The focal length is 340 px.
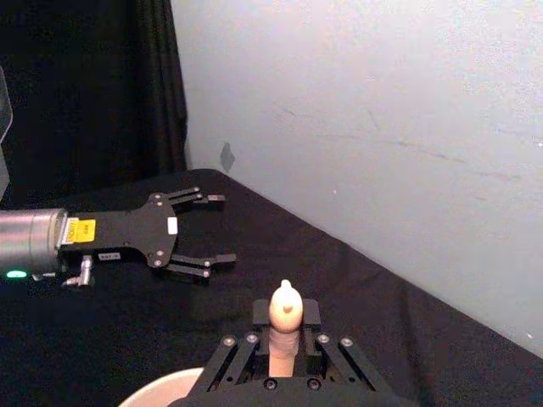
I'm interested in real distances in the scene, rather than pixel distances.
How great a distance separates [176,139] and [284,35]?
0.488 meters

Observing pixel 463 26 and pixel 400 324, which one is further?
pixel 400 324

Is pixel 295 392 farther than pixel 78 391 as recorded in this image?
No

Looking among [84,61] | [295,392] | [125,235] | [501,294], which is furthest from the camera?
[84,61]

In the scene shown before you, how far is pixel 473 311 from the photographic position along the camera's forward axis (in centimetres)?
39.5

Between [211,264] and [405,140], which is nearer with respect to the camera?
[211,264]

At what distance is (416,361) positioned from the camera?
335 mm

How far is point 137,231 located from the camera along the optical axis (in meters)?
0.304

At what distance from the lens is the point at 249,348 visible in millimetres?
127

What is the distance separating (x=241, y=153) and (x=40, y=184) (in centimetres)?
51.1

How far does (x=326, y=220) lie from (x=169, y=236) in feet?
1.046

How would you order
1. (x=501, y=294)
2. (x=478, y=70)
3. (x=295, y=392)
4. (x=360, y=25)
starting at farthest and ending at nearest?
(x=360, y=25)
(x=501, y=294)
(x=478, y=70)
(x=295, y=392)

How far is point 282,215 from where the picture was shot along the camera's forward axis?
0.613 metres

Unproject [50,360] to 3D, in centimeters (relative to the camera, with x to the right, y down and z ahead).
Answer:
(-21.8, 15.7, 33.0)

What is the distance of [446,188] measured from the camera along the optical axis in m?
0.382

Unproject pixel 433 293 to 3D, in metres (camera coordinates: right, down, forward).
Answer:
(0.214, 0.117, 0.431)

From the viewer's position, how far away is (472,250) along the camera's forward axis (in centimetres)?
37.7

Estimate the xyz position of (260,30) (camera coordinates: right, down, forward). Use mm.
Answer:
(-16, -297, 571)

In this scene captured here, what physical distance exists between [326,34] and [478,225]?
0.316 m

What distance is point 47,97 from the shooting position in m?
0.758

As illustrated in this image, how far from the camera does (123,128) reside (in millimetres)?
873

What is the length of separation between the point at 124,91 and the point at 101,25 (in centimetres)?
15.3

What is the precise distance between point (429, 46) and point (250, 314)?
0.361m
